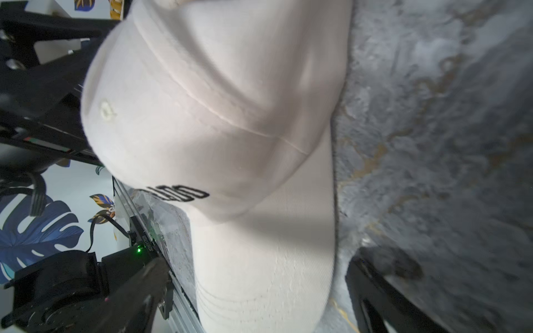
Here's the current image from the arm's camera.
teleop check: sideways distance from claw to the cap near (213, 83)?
For the cap near (213, 83): 1.5 cm to the left.

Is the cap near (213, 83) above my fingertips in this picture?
Yes.

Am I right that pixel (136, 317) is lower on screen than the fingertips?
Yes.

